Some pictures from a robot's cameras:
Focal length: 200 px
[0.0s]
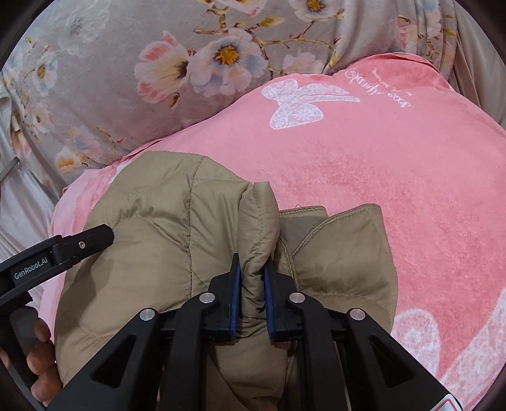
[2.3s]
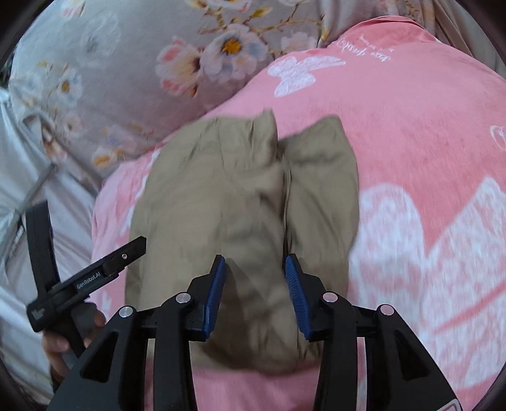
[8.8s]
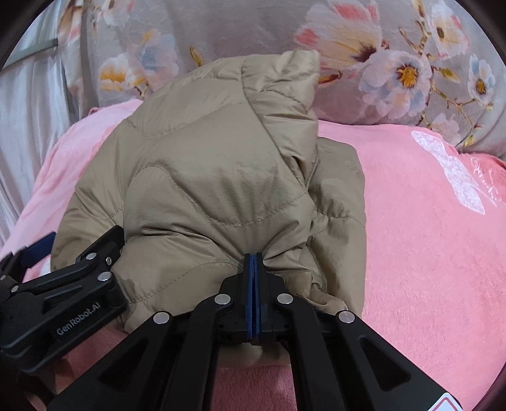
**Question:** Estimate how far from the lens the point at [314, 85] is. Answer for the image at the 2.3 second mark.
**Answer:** ~34.4 centimeters

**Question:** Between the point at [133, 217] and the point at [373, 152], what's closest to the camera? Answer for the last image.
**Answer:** the point at [133, 217]

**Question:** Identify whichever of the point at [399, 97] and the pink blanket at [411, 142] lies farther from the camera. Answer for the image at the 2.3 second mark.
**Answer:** the point at [399, 97]

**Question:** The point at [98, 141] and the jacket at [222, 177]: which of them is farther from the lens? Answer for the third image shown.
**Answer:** the point at [98, 141]

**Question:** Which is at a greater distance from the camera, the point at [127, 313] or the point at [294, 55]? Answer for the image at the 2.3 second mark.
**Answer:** the point at [294, 55]

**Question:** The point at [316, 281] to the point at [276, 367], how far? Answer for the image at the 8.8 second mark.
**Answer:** ~6.2 centimeters

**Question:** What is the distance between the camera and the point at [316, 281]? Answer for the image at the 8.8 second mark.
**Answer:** ~10.4 centimeters

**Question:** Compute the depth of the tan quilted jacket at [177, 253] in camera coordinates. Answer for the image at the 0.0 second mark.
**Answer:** ~12.3 centimeters

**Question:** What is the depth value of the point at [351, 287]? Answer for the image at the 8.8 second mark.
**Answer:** ~9.2 centimeters

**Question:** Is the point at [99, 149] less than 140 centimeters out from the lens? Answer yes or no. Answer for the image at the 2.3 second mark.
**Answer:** yes

